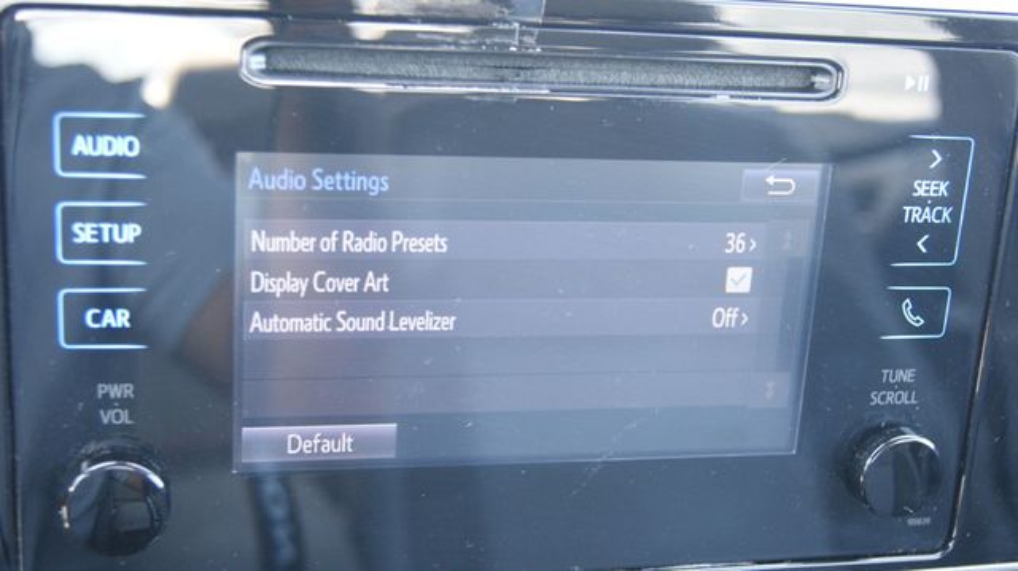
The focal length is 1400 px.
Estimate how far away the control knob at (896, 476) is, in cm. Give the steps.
Endpoints: (896, 426), (896, 516)
Real size ≈ 2.2 cm
Size in the image = 516 - 426 = 90 px
Depth = focal length * real size / size in the image = 1400 * 2.2 / 90 = 34.2 cm
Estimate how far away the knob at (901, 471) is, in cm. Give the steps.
Endpoints: (895, 425), (896, 517)
Real size ≈ 2.3 cm
Size in the image = sqrt((896 - 895)^2 + (517 - 425)^2) = 92 px
Depth = focal length * real size / size in the image = 1400 * 2.3 / 92 = 35.0 cm
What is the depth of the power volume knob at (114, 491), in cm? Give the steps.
Endpoints: (114, 440), (114, 556)
Real size ≈ 2.5 cm
Size in the image = 556 - 440 = 116 px
Depth = focal length * real size / size in the image = 1400 * 2.5 / 116 = 30.2 cm
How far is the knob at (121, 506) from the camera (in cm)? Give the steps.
Endpoints: (114, 443), (114, 556)
Real size ≈ 2.5 cm
Size in the image = 556 - 443 = 113 px
Depth = focal length * real size / size in the image = 1400 * 2.5 / 113 = 31.0 cm
